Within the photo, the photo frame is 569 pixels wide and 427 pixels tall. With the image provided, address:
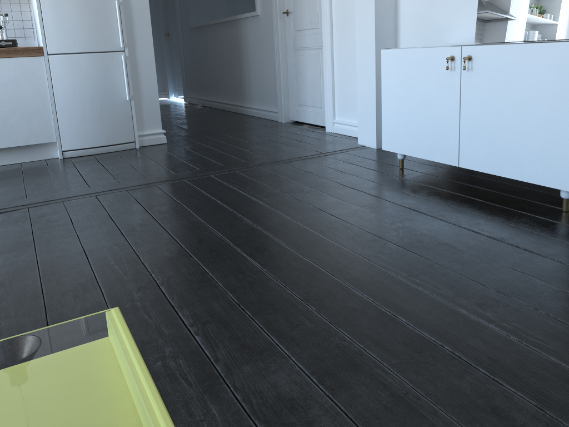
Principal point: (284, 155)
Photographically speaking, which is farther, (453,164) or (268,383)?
(453,164)

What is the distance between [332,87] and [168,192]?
2.07m

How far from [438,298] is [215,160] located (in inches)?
91.3

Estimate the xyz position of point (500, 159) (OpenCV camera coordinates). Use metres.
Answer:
(1.02, 0.02, 2.31)

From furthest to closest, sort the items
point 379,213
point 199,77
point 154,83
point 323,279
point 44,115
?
point 199,77 → point 154,83 → point 44,115 → point 379,213 → point 323,279

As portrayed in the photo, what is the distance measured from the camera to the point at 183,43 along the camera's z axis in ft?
25.6

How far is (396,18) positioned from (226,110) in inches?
134

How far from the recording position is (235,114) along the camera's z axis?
20.2ft

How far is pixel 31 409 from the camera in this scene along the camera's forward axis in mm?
7980

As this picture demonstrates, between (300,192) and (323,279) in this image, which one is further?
(300,192)

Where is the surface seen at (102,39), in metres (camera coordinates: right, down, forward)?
(-1.45, -0.92, 3.90)

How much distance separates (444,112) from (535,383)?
1667 millimetres

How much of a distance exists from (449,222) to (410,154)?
0.79 meters

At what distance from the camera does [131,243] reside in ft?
6.72

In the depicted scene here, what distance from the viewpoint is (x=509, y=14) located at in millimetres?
2729

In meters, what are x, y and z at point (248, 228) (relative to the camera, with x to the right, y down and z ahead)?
(-0.16, 0.32, 2.14)

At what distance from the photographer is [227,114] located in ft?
20.4

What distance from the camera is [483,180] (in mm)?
2697

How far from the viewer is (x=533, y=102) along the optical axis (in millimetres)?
2121

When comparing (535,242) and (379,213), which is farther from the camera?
(379,213)

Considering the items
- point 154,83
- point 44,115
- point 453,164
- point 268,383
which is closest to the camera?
point 268,383

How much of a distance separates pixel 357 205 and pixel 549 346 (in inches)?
48.0

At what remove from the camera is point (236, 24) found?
5.95 m
